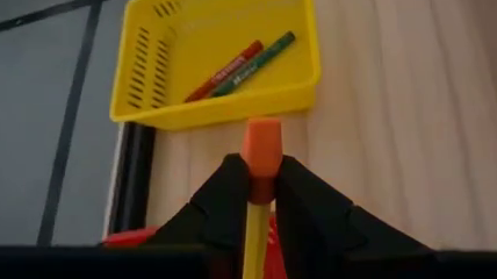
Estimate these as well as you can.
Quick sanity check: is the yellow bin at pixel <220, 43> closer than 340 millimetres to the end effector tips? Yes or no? Yes
